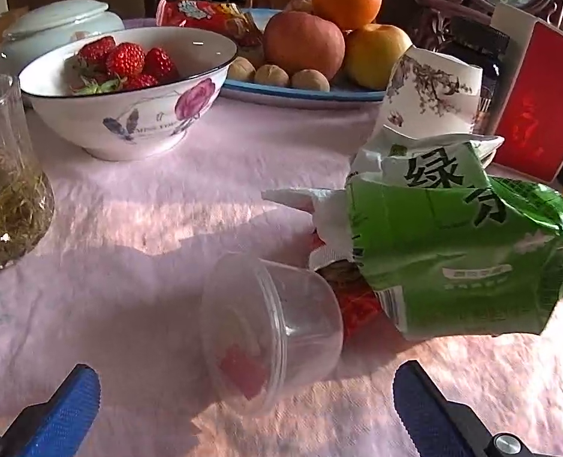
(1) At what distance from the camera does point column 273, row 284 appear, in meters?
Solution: 0.107
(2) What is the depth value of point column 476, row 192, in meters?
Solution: 0.095
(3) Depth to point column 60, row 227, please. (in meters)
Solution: 0.177
